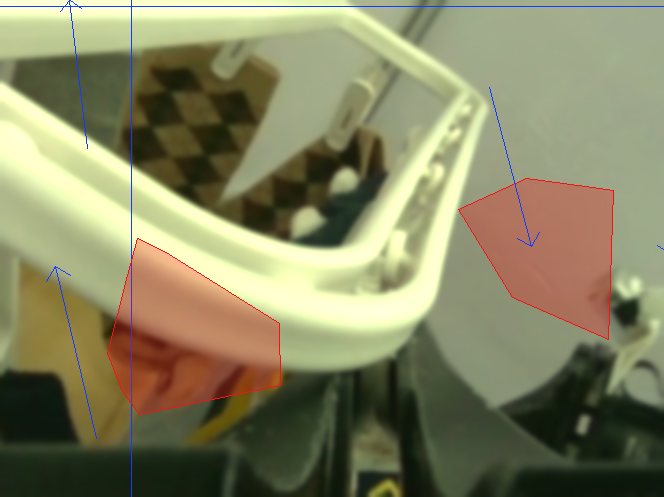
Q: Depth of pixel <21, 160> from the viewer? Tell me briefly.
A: Somewhere near 95 millimeters.
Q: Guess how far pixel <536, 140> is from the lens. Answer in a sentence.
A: That's 862 millimeters.
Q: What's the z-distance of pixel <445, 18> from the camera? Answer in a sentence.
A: Pixel <445, 18> sits about 919 millimeters away.
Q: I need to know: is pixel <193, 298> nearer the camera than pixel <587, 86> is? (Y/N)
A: Y.
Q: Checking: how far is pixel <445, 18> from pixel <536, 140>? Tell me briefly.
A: 213 millimeters or so.
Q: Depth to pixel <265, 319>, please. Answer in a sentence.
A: I'd estimate 97 millimeters.
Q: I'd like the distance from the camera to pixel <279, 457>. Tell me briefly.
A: Depth: 77 millimeters.
